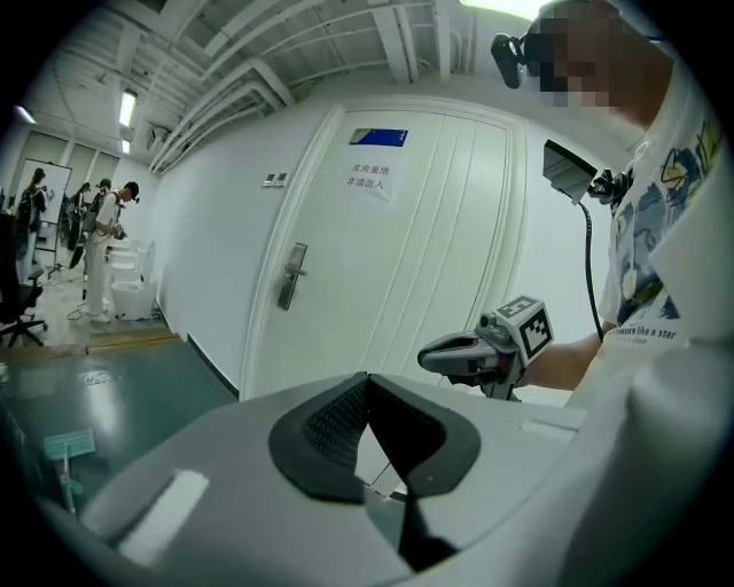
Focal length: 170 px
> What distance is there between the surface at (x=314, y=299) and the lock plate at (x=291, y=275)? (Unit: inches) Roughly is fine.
Approx. 7 inches.
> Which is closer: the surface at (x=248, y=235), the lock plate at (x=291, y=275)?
The lock plate at (x=291, y=275).
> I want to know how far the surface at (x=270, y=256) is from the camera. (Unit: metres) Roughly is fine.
Approx. 0.83 metres.
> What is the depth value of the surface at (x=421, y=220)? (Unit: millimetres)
Approx. 643 millimetres.
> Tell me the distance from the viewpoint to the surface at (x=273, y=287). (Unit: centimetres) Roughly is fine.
Approx. 83 centimetres.
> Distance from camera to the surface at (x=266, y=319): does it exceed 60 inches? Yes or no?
No.
